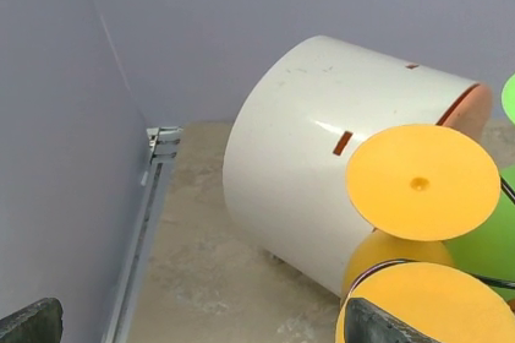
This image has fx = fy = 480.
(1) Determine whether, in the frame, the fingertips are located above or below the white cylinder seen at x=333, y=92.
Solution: Below
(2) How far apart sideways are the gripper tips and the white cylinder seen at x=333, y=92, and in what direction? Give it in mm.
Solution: Right: 102 millimeters
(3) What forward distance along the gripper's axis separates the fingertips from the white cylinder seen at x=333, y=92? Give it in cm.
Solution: Around 28.8 centimeters
